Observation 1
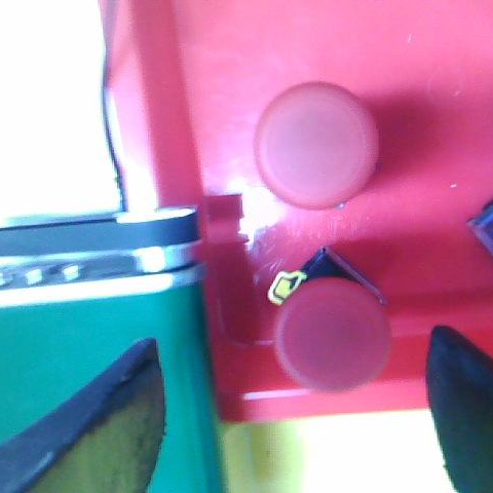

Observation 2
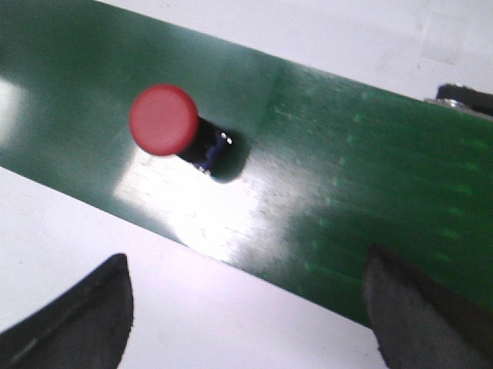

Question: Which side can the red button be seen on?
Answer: Left

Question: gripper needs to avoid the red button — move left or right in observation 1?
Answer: Left

